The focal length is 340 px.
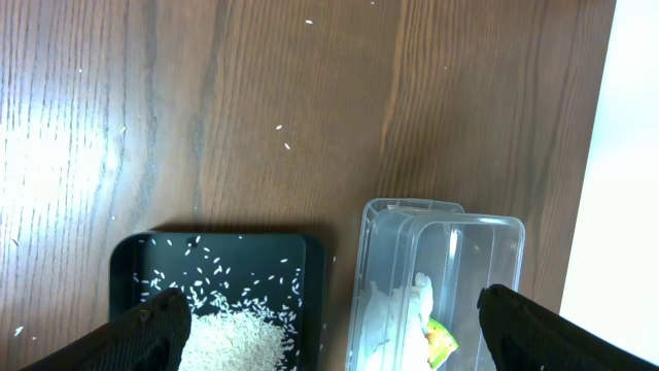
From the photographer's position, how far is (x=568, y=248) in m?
0.516

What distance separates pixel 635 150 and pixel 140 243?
2.040 feet

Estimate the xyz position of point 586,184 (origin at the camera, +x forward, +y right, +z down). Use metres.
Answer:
(0.508, 0.390, -0.002)

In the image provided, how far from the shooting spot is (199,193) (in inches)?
12.97

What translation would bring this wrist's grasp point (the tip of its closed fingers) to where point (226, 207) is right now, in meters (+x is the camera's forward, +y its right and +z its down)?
(0.244, -0.107, -0.012)

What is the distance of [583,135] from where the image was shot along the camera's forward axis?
1.650 feet

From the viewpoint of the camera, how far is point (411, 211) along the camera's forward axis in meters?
0.344

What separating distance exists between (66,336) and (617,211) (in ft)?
2.201

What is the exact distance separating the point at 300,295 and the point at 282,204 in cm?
10.4

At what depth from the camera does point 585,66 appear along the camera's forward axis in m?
0.492

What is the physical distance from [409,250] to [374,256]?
84 mm

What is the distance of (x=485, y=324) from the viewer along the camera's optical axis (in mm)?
88

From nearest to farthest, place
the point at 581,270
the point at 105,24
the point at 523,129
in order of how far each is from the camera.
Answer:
the point at 105,24 < the point at 523,129 < the point at 581,270

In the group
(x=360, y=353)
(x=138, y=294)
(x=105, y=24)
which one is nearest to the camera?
(x=105, y=24)

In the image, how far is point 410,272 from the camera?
296mm

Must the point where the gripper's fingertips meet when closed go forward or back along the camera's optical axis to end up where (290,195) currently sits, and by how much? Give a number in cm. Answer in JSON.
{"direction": "forward", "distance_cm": 26.5}

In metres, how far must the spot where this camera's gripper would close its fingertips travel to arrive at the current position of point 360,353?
0.345

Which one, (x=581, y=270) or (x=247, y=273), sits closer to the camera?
(x=247, y=273)

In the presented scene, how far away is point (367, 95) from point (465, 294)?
10.40 inches

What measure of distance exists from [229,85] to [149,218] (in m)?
0.150

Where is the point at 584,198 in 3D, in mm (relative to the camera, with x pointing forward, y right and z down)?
(508, 387, 18)

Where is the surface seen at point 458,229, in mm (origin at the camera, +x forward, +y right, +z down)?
(413, 156, 53)

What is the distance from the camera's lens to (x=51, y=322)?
0.978ft

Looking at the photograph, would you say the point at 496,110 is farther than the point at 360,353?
Yes

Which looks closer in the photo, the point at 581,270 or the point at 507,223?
the point at 507,223

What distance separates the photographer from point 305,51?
0.350 meters

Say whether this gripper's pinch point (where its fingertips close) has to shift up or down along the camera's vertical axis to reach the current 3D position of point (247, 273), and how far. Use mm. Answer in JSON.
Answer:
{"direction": "down", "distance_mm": 57}
